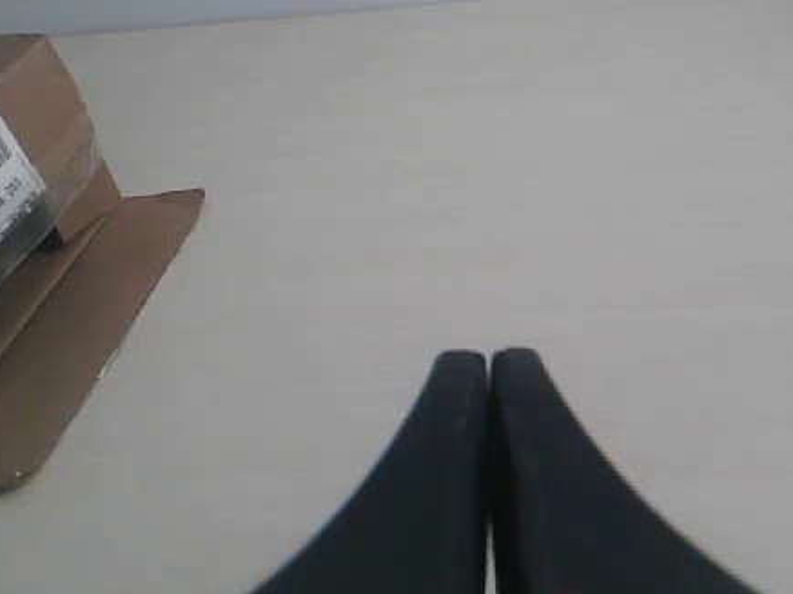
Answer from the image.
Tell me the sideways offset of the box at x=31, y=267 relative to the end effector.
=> Seen from the wrist camera, the box at x=31, y=267 is offset from the fingertips by 22.1 centimetres to the left.
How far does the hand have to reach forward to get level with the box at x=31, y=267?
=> The box at x=31, y=267 lies ahead of the gripper tips, along the gripper axis, by 30.5 centimetres.
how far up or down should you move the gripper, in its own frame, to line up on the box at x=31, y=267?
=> The up/down offset of the box at x=31, y=267 from the tool axis, in the gripper's frame, is 13.1 centimetres down.
